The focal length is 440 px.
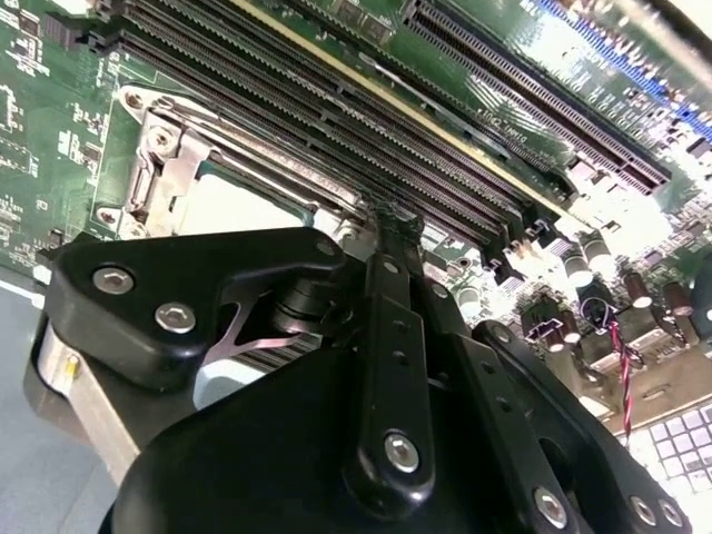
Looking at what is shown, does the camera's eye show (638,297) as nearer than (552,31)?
No

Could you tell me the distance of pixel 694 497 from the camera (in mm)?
141

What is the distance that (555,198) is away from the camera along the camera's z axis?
0.117 metres

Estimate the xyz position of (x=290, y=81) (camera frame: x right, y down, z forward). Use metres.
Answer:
(-0.018, -0.052, 0.126)

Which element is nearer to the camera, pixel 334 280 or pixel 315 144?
pixel 334 280

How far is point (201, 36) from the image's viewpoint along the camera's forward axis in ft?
0.393

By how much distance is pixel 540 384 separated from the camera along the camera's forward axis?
102 millimetres

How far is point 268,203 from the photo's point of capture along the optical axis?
151 mm

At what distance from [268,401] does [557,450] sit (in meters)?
0.063

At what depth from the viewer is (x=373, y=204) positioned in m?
0.153

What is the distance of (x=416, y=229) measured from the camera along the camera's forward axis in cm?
15.3

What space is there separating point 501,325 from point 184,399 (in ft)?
0.280

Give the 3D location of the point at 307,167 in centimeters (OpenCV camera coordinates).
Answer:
(-1.5, -3.2, 14.5)

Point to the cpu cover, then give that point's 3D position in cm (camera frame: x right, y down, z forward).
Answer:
(167, 167), at (-6.2, -3.2, 14.6)

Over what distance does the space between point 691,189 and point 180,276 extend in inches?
5.97

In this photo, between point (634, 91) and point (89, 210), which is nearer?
point (634, 91)

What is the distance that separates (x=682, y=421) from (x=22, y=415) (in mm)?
249

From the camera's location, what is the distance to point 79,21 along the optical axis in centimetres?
11.1
